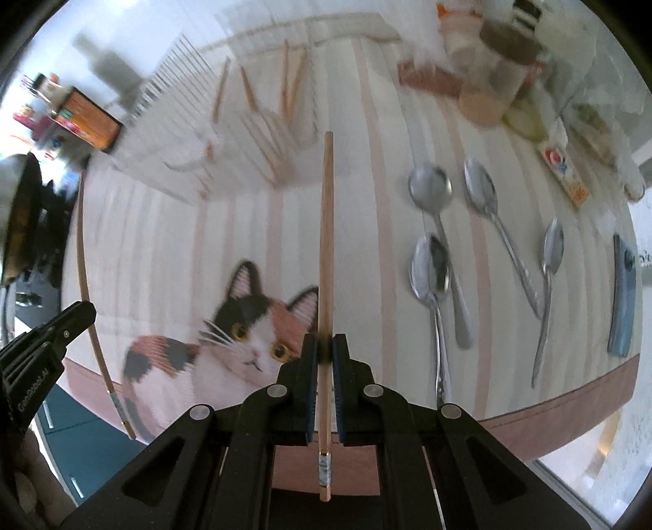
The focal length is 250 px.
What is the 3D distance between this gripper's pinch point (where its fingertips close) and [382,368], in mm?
85

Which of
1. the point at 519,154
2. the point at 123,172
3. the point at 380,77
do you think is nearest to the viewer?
the point at 519,154

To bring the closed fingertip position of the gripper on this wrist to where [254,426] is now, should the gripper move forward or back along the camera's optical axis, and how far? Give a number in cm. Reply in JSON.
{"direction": "back", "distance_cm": 7.1}

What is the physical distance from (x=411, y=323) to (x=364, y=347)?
0.138 feet

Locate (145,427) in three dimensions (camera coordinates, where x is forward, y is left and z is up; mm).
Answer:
(213, 228, -190)

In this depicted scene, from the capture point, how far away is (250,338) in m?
0.209

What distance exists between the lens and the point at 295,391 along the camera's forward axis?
0.077 metres

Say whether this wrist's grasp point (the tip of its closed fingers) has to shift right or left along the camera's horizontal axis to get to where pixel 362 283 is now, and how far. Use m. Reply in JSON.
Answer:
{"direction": "right", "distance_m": 0.029}

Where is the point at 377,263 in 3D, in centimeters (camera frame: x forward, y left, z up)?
(20.2, -4.2, 1.1)

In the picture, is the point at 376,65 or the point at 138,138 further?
the point at 138,138

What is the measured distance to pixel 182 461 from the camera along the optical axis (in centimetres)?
4.1

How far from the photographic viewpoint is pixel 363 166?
215 millimetres

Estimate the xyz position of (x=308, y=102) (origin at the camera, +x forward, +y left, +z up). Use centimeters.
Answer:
(23.4, 1.9, 19.7)

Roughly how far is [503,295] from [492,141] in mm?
168

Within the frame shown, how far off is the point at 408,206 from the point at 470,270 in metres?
0.078

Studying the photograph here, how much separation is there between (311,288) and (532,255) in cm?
21.5

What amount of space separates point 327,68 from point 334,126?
113 mm

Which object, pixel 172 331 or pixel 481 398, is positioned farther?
pixel 172 331

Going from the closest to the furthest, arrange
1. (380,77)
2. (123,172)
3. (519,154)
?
(519,154)
(380,77)
(123,172)

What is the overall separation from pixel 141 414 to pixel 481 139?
51.2 cm

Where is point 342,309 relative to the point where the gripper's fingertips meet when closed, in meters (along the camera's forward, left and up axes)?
(0.072, -0.013, 0.011)

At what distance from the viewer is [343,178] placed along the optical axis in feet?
0.708

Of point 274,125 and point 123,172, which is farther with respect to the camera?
point 123,172

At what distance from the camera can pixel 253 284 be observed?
0.215 meters

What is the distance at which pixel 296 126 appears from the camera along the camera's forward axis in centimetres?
23.1

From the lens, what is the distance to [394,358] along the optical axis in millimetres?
190

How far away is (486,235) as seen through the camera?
191mm
